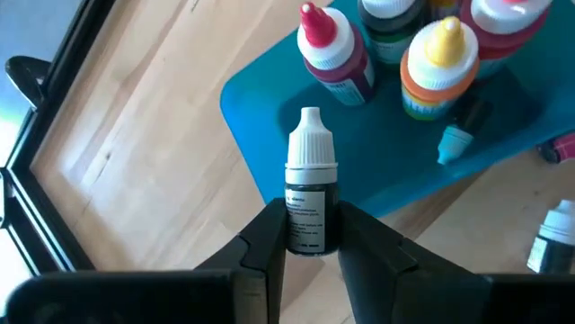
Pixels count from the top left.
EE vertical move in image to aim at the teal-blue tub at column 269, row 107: up
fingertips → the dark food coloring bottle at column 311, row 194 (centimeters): 2.0
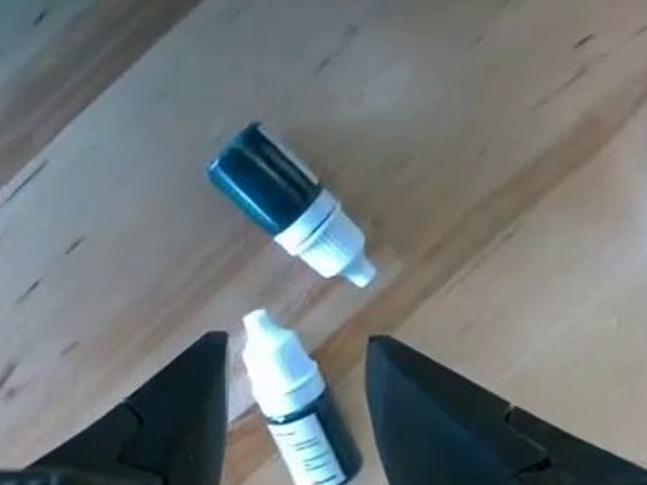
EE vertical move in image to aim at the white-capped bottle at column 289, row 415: down
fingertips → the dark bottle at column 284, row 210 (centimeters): 3.9
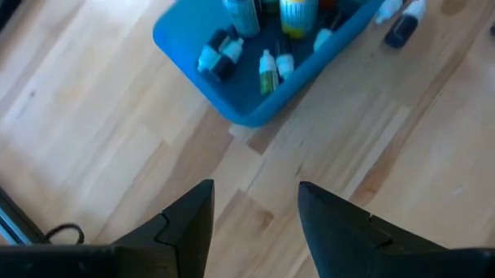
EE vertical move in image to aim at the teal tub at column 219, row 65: up
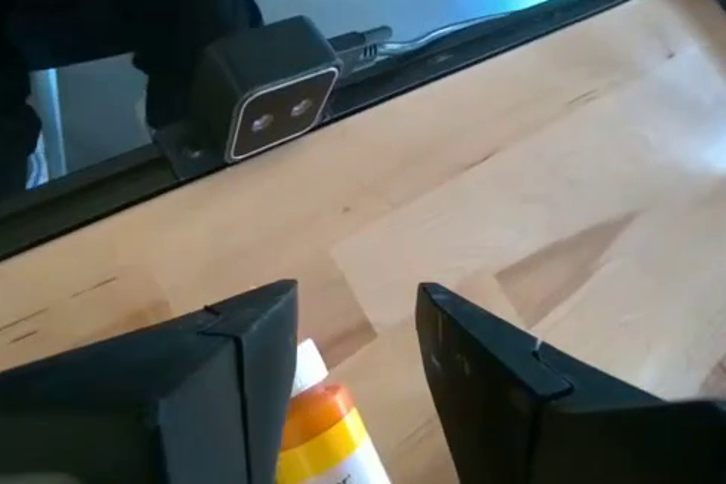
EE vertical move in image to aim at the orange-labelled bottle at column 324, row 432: down
